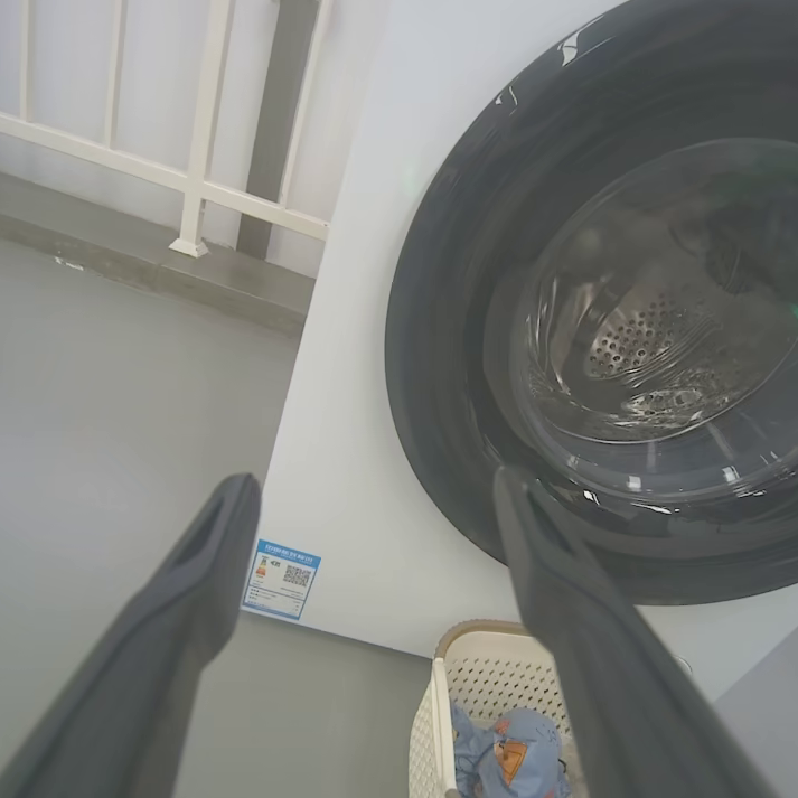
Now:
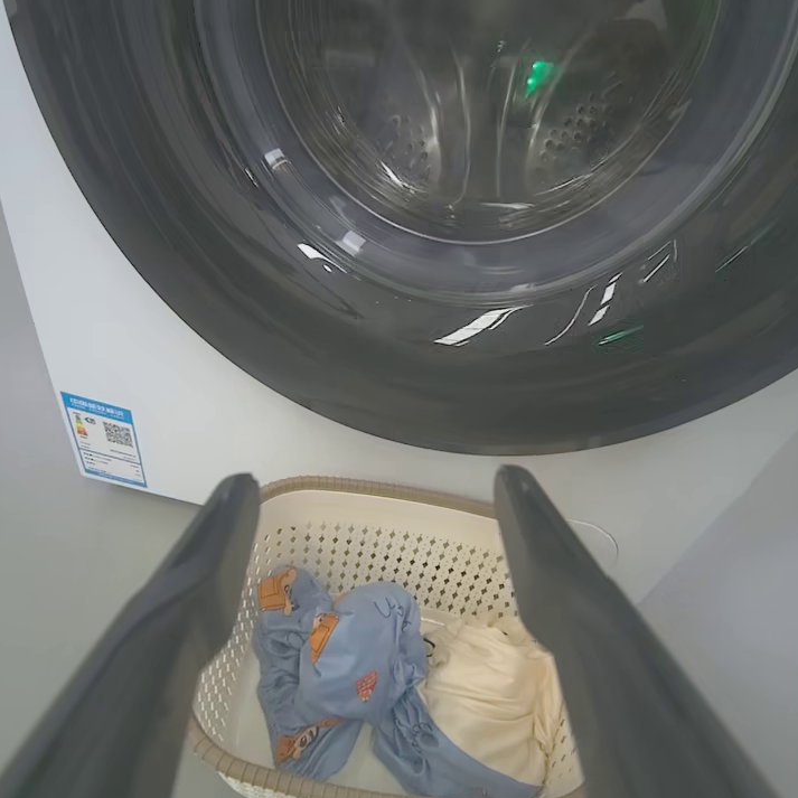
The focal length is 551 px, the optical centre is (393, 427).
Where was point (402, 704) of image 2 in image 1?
out of view
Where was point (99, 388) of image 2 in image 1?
[299, 539]
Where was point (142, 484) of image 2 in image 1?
[295, 617]
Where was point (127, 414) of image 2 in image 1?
[315, 561]
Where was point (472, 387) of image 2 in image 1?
[642, 564]
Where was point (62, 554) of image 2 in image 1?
[229, 687]
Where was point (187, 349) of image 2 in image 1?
[400, 515]
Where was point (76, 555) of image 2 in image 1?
[243, 688]
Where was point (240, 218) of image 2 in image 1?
[498, 436]
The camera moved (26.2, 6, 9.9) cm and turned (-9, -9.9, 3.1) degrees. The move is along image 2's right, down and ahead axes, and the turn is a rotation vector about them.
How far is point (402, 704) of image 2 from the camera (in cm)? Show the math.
Match in image 1: out of view, so can't triangulate
Depth ≈ 44.5 cm
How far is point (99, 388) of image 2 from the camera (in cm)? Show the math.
Match in image 1: (299, 539)
Lens distortion: small
Without the rotation = (299, 539) rotated by (9, 9.9, -3.1) degrees = (400, 452)
Parallax in x = 400 - 99 = 301 px
Pixels from centre = 400 - 393 = 7 px
Depth = (focal length · move right - pixels from centre · move ahead) / parallax = (551 · 26.2 - 7 · 9.9) / 301 = (14436.2 - 69.3) / 301 = 14366.9 / 301 = 47.7 cm
